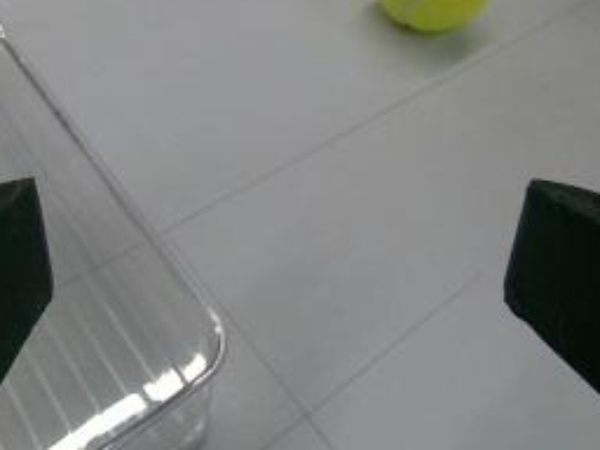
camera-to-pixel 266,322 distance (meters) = 0.19
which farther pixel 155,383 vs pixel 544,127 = pixel 544,127
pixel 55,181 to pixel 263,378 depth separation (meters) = 0.03
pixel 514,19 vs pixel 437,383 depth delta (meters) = 0.15
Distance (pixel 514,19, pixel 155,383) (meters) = 0.31
